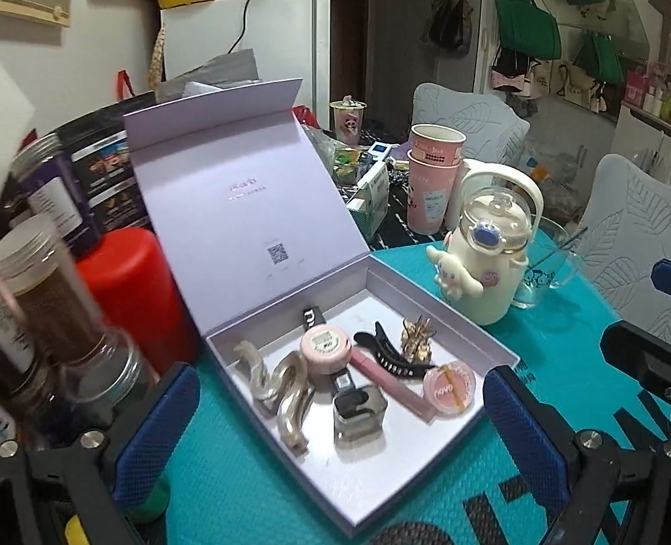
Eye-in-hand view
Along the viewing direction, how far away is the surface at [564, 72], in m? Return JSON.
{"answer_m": 1.687}

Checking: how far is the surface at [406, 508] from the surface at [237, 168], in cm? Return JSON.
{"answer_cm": 38.9}

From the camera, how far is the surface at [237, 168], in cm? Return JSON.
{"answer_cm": 37.2}

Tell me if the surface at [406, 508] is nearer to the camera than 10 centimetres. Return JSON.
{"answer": false}

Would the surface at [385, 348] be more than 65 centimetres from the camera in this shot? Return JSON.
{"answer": false}

